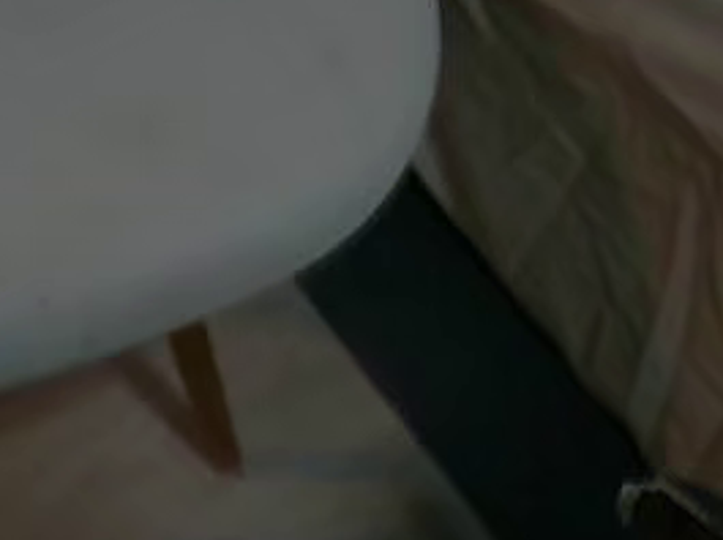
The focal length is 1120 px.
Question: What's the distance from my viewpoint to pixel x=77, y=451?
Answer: roughly 80.0 centimetres

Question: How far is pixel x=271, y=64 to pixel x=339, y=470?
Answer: roughly 44.7 centimetres

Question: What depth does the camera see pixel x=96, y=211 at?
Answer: roughly 41.5 centimetres

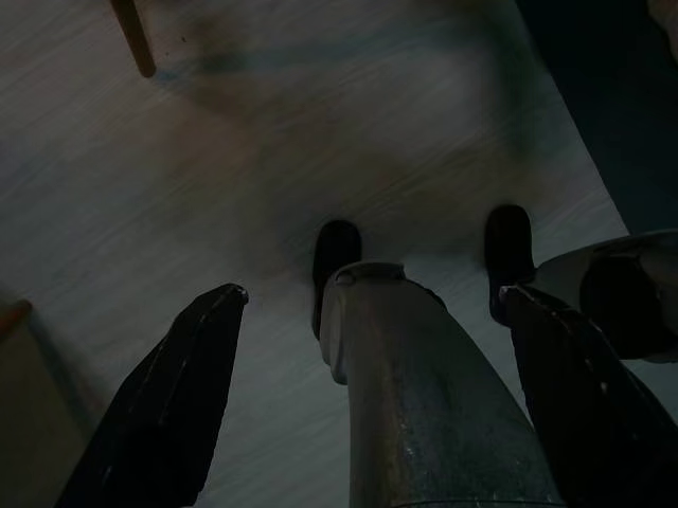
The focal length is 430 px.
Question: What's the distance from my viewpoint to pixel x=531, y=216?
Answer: roughly 65.3 centimetres

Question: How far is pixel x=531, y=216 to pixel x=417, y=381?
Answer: roughly 56.6 centimetres

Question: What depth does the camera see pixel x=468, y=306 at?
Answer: roughly 67.3 centimetres

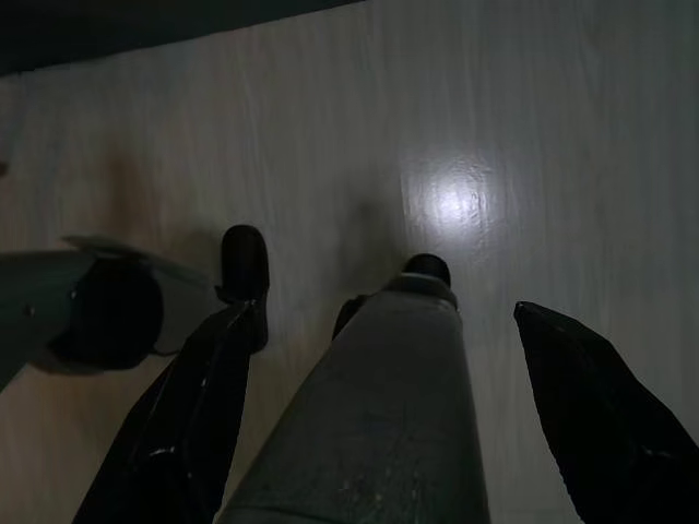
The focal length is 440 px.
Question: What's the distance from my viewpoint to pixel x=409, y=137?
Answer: roughly 58.7 centimetres

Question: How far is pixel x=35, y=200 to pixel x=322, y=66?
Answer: roughly 49.8 centimetres

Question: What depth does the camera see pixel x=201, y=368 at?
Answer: roughly 8.0 centimetres

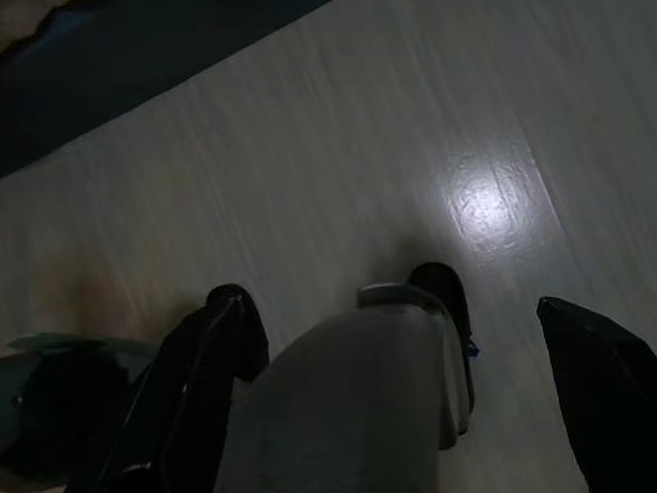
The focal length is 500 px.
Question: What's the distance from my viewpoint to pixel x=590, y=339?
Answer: roughly 8.7 centimetres

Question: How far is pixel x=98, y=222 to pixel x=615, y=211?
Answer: roughly 66.2 centimetres

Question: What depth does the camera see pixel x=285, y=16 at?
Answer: roughly 60.9 centimetres

